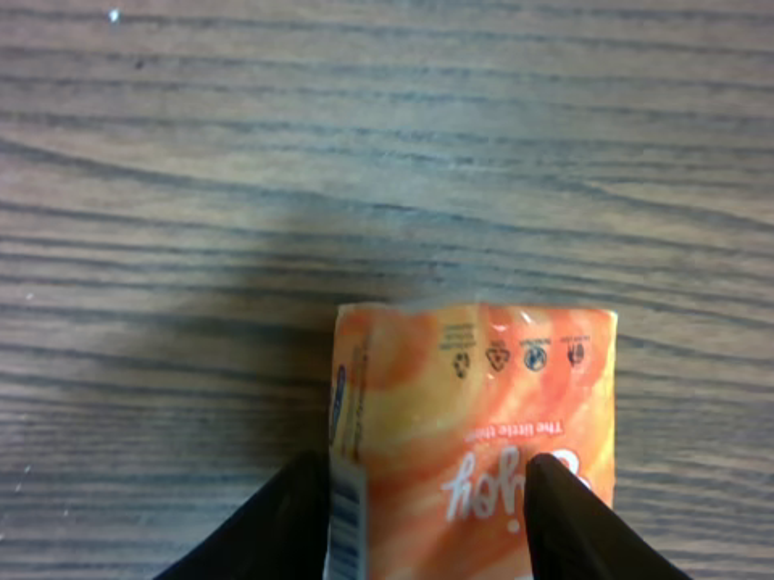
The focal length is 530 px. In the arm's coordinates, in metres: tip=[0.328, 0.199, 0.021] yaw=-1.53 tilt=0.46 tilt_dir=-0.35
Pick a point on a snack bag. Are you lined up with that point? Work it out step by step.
Snack bag: pixel (474, 381)
Going straight down, the gripper lands at: (431, 479)
Gap right in the image ≈ 0.006 m
Gap up in the image ≈ 0.020 m
Image right, in the arm's axes = (cos(yaw), sin(yaw)) = (cos(-1.53), sin(-1.53)) = (0.041, -0.999)
Image up, in the arm's axes = (-sin(yaw), cos(yaw)) = (0.999, 0.041)
Move = gap right × image right + gap up × image up = 0.006 × (0.041, -0.999) + 0.020 × (0.999, 0.041) = (0.020, -0.005) m
New position = tip + move = (0.328, 0.199) + (0.020, -0.005) = (0.348, 0.194) m
Length of the move = √(0.020² + (-0.005)²) = 0.021 m
Lined up (within 0.02 m)? 0.021 ≥ 0.02, so no
